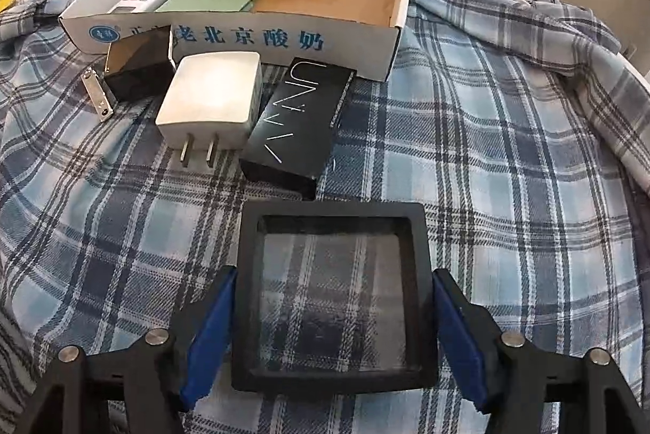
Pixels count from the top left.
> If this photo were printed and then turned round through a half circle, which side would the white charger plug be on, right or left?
Right
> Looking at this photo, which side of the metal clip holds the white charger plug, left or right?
Right
